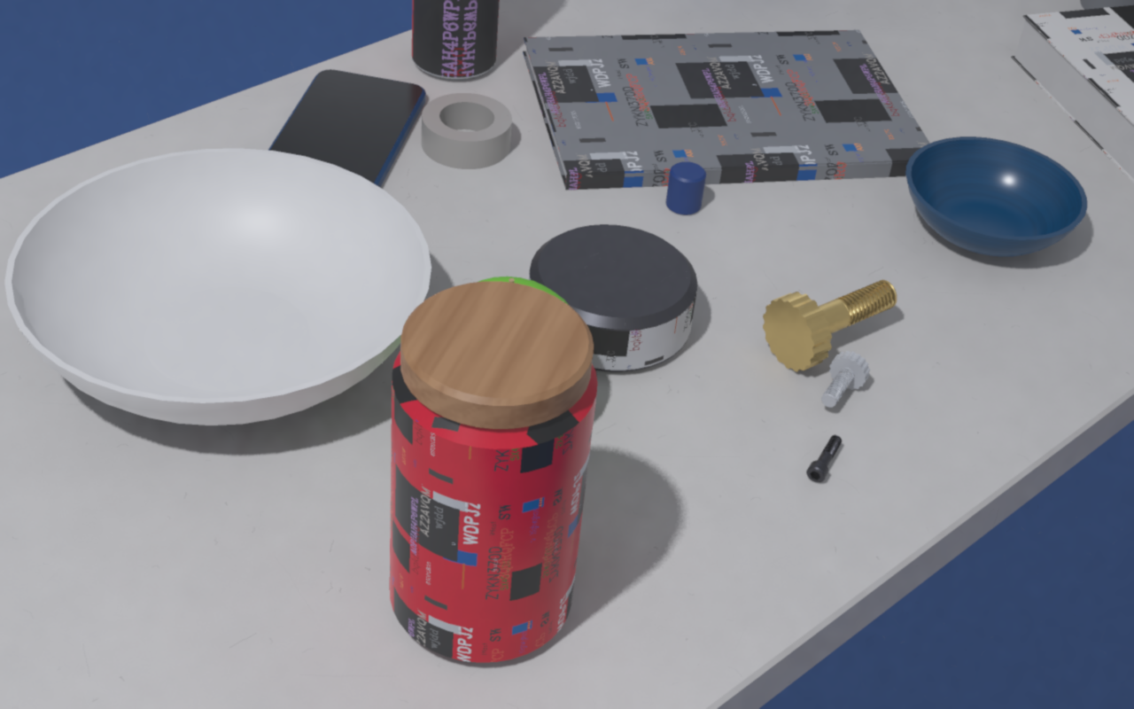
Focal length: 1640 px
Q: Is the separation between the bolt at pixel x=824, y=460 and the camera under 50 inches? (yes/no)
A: yes
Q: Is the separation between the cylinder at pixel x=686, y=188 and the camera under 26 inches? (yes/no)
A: no
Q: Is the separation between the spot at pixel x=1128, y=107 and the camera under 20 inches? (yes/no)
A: no
